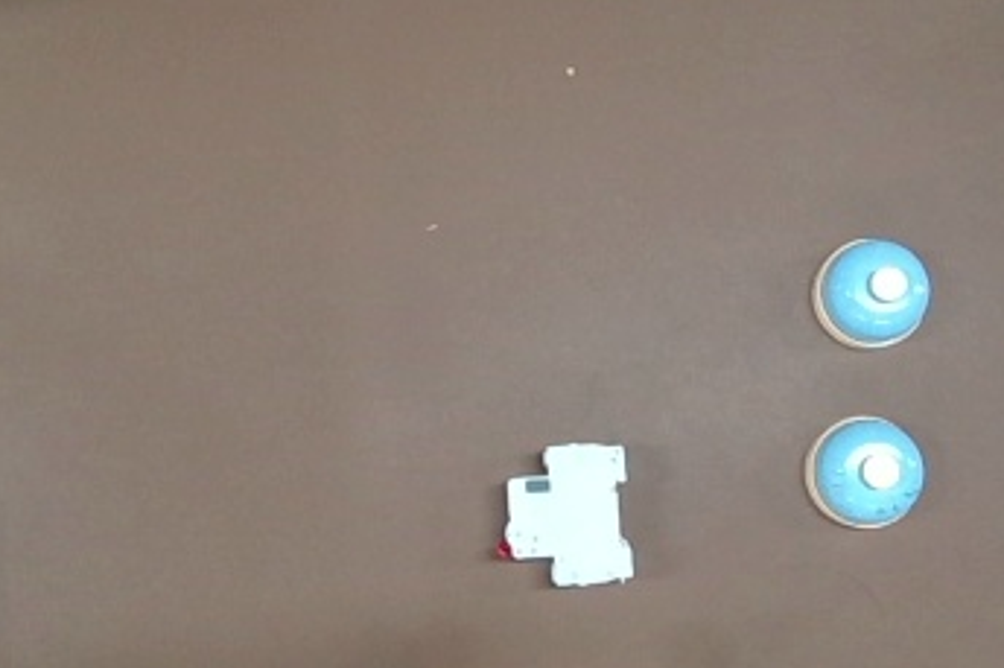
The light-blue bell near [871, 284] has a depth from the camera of 649 millimetres.
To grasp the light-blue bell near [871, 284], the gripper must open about 65 millimetres.
